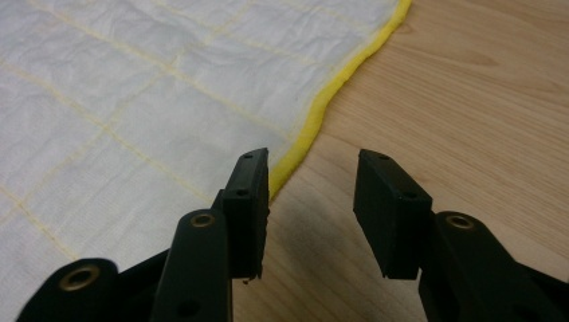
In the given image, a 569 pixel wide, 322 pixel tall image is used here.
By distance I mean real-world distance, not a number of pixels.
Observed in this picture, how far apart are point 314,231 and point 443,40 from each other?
0.145 m

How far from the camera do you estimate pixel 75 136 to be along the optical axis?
5.70 inches

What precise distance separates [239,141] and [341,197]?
0.180 ft

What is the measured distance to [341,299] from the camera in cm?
10.7

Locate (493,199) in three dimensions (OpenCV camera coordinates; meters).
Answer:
(0.091, 0.017, 0.125)

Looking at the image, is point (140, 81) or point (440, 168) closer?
point (440, 168)

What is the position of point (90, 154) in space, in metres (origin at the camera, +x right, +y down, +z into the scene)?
(-0.093, -0.003, 0.139)

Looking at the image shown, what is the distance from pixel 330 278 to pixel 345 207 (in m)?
0.030

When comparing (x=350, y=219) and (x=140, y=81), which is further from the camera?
(x=140, y=81)

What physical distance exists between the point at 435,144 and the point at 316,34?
3.85 inches

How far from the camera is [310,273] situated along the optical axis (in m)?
0.111

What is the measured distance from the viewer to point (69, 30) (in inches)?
7.34

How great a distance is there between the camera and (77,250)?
11.6 centimetres

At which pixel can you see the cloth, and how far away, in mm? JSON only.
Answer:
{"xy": [136, 87], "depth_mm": 160}

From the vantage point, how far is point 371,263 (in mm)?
113

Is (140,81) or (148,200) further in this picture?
(140,81)

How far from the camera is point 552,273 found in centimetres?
11.0

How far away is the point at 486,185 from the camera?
5.07 inches
